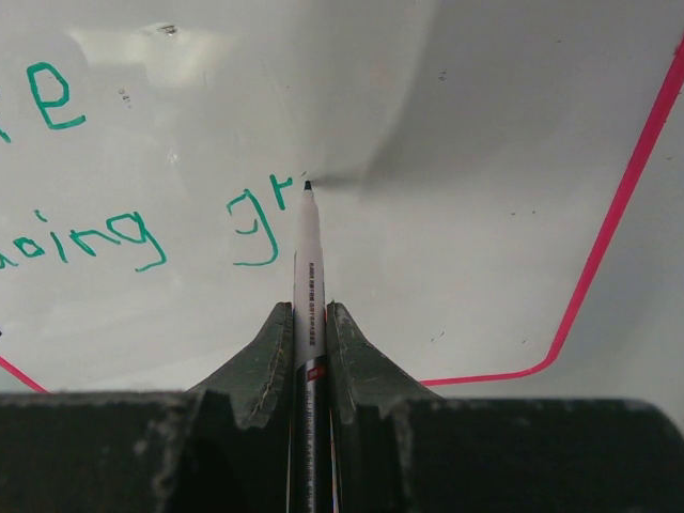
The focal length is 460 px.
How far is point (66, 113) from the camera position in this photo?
0.16 meters

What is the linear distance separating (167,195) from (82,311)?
107 mm

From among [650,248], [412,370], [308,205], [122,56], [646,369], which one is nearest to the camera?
[122,56]

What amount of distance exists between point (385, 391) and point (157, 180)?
0.14 meters

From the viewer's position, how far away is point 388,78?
0.508 ft

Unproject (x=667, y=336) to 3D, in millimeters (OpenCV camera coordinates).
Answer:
(215, 53, 315)

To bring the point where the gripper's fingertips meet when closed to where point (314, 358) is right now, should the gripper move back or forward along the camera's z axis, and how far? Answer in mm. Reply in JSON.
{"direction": "back", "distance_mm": 37}

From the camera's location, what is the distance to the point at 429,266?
227 mm

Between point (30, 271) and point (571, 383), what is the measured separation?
1.133ft

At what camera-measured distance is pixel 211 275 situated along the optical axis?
225mm

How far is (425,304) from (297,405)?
0.16 metres

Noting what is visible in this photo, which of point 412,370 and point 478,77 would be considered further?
point 412,370

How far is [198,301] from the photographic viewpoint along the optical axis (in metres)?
0.24

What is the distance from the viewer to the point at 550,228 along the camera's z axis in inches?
8.29

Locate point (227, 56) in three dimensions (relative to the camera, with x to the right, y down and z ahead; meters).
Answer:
(-0.037, -0.064, 0.145)

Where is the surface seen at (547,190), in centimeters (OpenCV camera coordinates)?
(8.4, -2.7, 19.4)

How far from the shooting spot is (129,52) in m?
0.14

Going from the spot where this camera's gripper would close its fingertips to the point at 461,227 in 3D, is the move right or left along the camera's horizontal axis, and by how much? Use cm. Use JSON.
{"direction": "right", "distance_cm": 6.2}

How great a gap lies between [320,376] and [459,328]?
17.7cm

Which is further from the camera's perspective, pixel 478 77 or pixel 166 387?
pixel 166 387

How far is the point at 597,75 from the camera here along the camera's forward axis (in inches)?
6.24

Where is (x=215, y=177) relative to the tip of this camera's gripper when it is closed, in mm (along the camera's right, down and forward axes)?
(-41, -49, 31)

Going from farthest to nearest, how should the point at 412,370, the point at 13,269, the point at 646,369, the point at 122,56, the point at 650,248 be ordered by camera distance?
the point at 646,369
the point at 412,370
the point at 650,248
the point at 13,269
the point at 122,56

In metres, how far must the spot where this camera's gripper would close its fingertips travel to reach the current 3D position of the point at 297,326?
0.03

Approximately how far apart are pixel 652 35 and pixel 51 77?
195 mm

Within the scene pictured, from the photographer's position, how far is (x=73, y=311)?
243mm

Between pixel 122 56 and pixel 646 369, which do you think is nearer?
pixel 122 56
